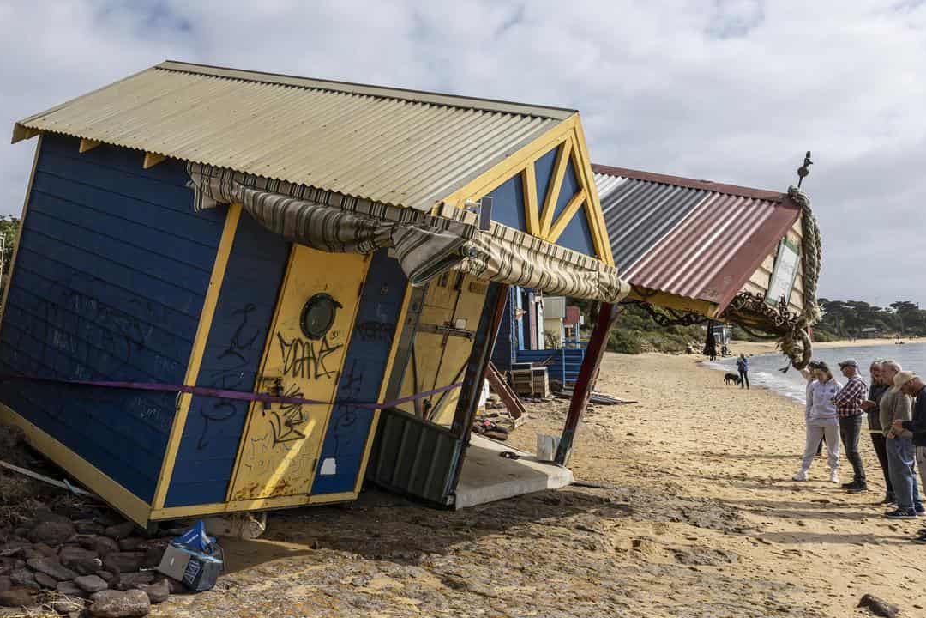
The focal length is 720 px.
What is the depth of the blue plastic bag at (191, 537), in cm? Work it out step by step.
Edges: (171, 542), (216, 542)
Physical size ≈ 33.4 cm
Apparent size = 216 - 171 = 45 px
Depth = focal length · physical size / apparent size = 720 · 33.4 / 45 = 534.4 cm
